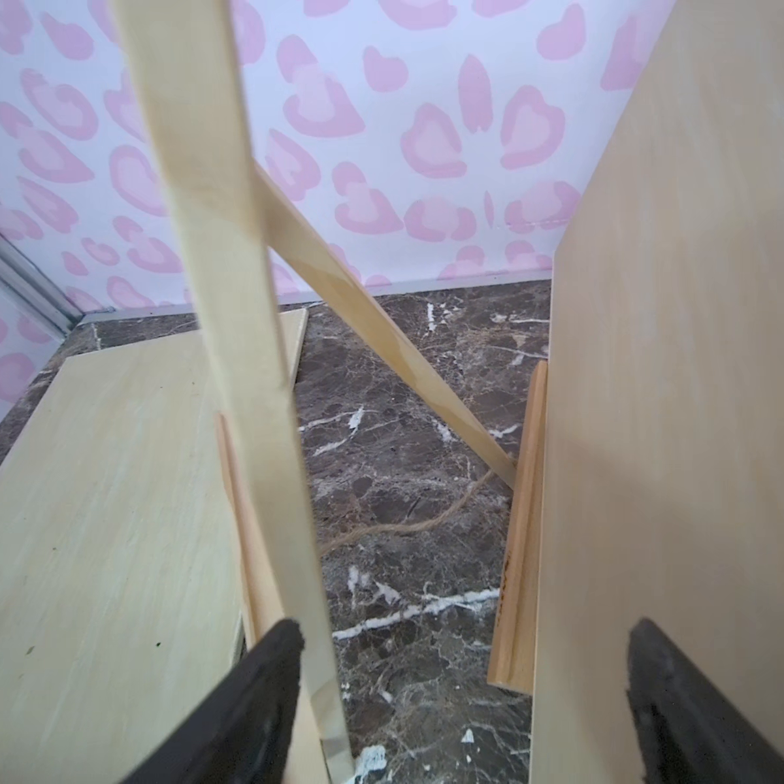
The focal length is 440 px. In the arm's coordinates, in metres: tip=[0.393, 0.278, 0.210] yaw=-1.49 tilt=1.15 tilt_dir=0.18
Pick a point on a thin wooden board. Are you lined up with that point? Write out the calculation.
Thin wooden board: pixel (513, 649)
Where the gripper would land, going straight down: (527, 720)
Gap right in the picture ≈ -0.006 m
Gap up in the picture ≈ 0.033 m
Picture right, in the arm's axes = (cos(yaw), sin(yaw)) = (cos(-1.49), sin(-1.49)) = (0.081, -0.997)
Picture up, in the arm's axes = (-sin(yaw), cos(yaw)) = (0.997, 0.081)
Move = gap right × picture right + gap up × picture up = -0.006 × (0.081, -0.997) + 0.033 × (0.997, 0.081) = (0.032, 0.009) m
Goal = tip + move = (0.393, 0.278) + (0.032, 0.009) = (0.425, 0.287) m
Distance to move = √(0.032² + 0.009²) = 0.033 m
Lined up (within 0.02 m)? 0.033 ≥ 0.02, so no
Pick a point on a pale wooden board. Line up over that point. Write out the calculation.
Pale wooden board: pixel (86, 573)
Where the gripper would land, going straight down: (527, 720)
Gap right in the picture ≈ -0.341 m
Gap up in the picture ≈ 0.092 m
Picture right, in the arm's axes = (cos(yaw), sin(yaw)) = (cos(-1.49), sin(-1.49)) = (0.081, -0.997)
Picture up, in the arm's axes = (-sin(yaw), cos(yaw)) = (0.997, 0.081)
Move = gap right × picture right + gap up × picture up = -0.341 × (0.081, -0.997) + 0.092 × (0.997, 0.081) = (0.064, 0.347) m
Goal = tip + move = (0.393, 0.278) + (0.064, 0.347) = (0.457, 0.625) m
Distance to move = √(0.064² + 0.347²) = 0.353 m
Lined up to begin with (within 0.02 m)? 0.353 ≥ 0.02, so no
